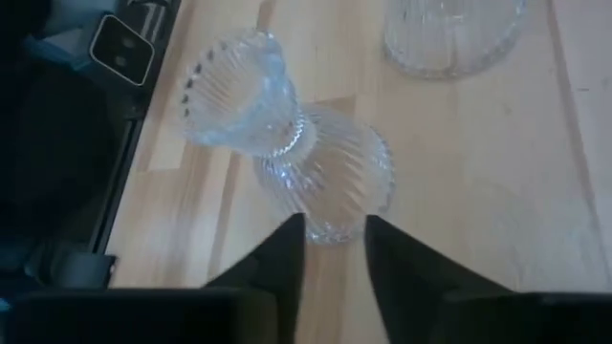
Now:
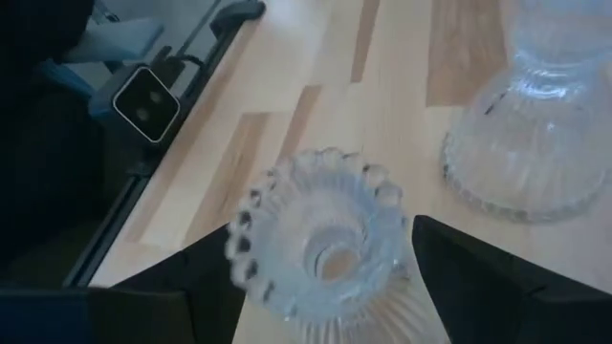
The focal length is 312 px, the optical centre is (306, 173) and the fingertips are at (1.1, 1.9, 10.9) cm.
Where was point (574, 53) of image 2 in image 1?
out of view
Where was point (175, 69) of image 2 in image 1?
[141, 13]
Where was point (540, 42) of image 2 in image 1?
out of view
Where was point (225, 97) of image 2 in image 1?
[192, 33]
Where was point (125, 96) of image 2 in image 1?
[100, 46]
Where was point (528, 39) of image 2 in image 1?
out of view
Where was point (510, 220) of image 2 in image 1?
[441, 79]
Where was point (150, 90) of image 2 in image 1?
[122, 37]
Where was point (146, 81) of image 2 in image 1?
[115, 28]
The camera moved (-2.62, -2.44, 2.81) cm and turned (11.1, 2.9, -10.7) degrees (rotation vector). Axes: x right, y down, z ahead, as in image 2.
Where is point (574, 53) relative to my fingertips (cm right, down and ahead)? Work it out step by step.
Same point in image 1: out of view, so can't triangulate
Depth ≈ 9.3 cm
Right of the camera = (x - centre x) × depth / focal length = (574 - 306) × 9.3 / 312 = 8.0 cm
Down from the camera = (y - centre y) × depth / focal length = (53 - 173) × 9.3 / 312 = -3.6 cm
From the fingertips = (right, down, depth) - fingertips = (8.0, -3.6, 9.3) - (1.1, 1.9, 10.9) = (6.9, -5.5, -1.6) cm
Between the fingers? no
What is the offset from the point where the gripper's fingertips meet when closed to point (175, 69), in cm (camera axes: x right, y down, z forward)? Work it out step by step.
Same point in image 1: (141, 13)
Lens distortion: small
With the camera's turn undone = (141, 13) rotated by (-11.1, -2.9, 10.7) degrees = (161, 53)
Parallax in y = 53 - 69 = -16 px
Pixels from centre = 53 - 173 = -120 px
Depth = (focal length × move down - pixels from centre × move ahead) / parallax = (312 × (-2.44) - (-120) × 2.81) / (-16) = (-761.28 - (-337.2)) / (-16) = -424.08 / (-16) = 26.5 cm
Right of the camera = (x - centre x) × depth / focal length = (175 - 306) × 26.5 / 312 = -11.1 cm
Down from the camera = (y - centre y) × depth / focal length = (69 - 173) × 26.5 / 312 = -8.8 cm
From the fingertips = (right, down, depth) - fingertips = (-11.1, -8.8, 26.5) - (1.1, 1.9, 10.9) = (-12.2, -10.7, 15.6) cm
Between the fingers? no
